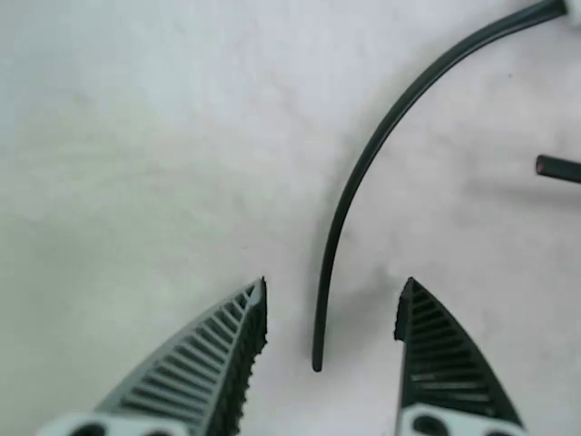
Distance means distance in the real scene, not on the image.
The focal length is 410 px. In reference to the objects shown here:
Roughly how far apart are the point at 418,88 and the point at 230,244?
0.234 ft

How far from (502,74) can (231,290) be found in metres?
0.101

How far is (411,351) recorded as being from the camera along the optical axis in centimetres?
9.9

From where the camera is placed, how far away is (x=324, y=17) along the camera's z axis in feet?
0.364

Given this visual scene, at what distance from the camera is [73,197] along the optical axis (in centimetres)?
12.8

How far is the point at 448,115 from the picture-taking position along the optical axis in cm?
11.5

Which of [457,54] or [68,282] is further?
[68,282]

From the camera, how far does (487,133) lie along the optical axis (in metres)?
0.116

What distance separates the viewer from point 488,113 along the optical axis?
0.115 m

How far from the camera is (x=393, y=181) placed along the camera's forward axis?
0.397 ft

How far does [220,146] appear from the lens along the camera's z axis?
0.398 ft

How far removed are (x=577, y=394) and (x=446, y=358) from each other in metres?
0.075

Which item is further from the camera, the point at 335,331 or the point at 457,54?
the point at 335,331

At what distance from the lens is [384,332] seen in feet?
0.437

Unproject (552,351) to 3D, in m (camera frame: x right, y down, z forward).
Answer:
(0.084, 0.042, 0.131)

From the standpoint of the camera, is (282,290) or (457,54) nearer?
(457,54)

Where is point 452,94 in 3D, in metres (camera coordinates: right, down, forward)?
(0.045, -0.035, 0.114)

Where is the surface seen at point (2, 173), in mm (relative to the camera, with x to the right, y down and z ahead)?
(-89, -14, 127)

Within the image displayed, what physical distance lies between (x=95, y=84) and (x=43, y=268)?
0.062 metres

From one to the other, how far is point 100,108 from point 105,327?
72 mm

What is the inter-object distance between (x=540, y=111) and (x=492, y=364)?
0.080 m
